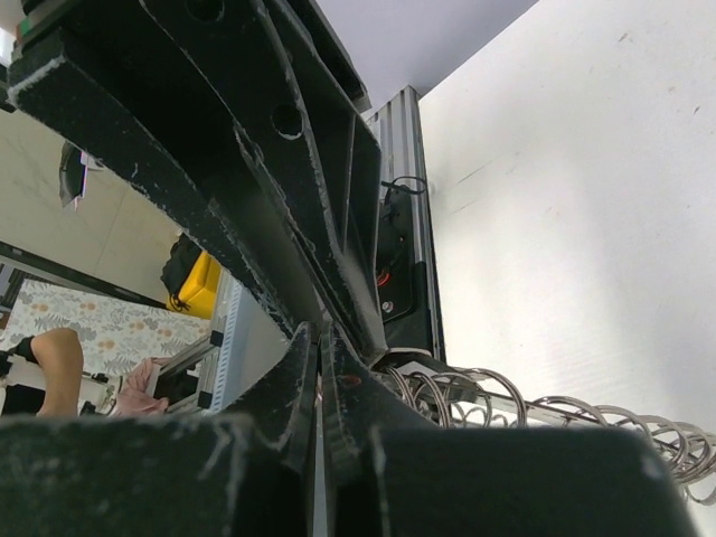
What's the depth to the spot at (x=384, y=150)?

75.4 centimetres

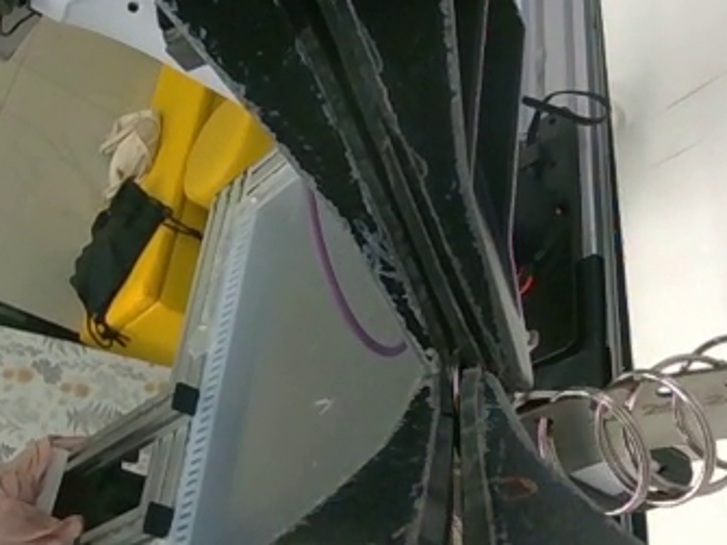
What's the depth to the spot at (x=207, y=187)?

247.9 centimetres

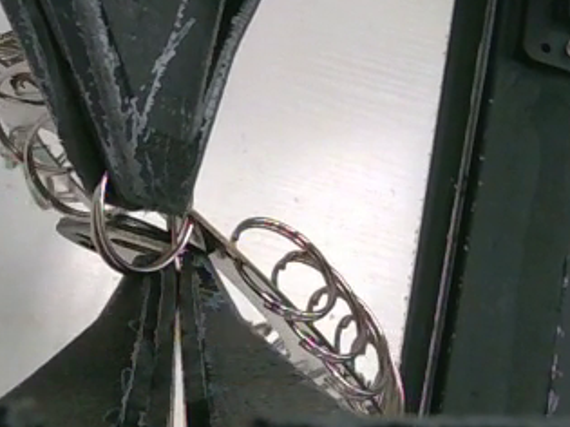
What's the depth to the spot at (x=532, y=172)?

47.3 centimetres

